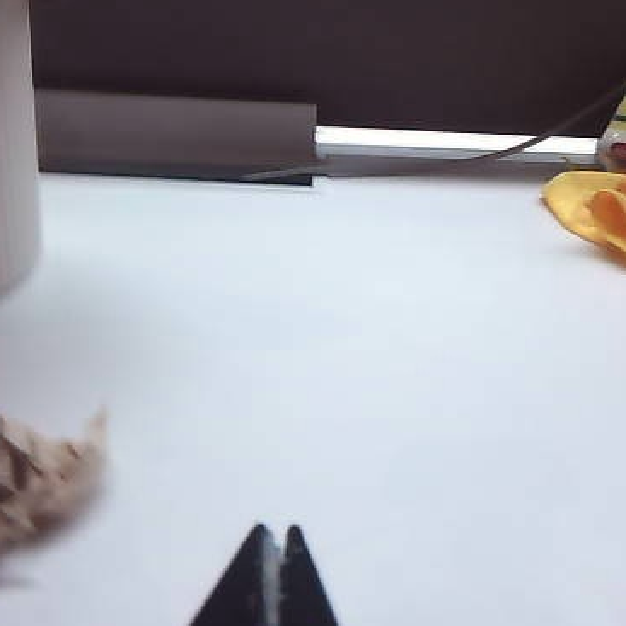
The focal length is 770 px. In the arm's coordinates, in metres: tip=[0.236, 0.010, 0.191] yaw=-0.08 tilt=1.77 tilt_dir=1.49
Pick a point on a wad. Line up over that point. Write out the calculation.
Wad: pixel (9, 488)
Spot straight below the gripper: below the picture
Error right in the picture ~ -0.136 m
Error up in the picture ~ 0.188 m
Picture right, in the arm's axes = (cos(yaw), sin(yaw)) = (cos(-0.08), sin(-0.08)) = (0.997, -0.080)
Picture up, in the arm's axes = (-sin(yaw), cos(yaw)) = (0.080, 0.997)
Move = error right * picture right + error up * picture up = -0.136 * (0.997, -0.080) + 0.188 * (0.080, 0.997) = (-0.121, 0.198) m
New position = tip + move = (0.236, 0.010) + (-0.121, 0.198) = (0.115, 0.208) m
Distance to move = sqrt((-0.121)**2 + 0.198**2) = 0.232 m
Lined up before the move (within 0.02 m)? 0.232 >= 0.02, so no
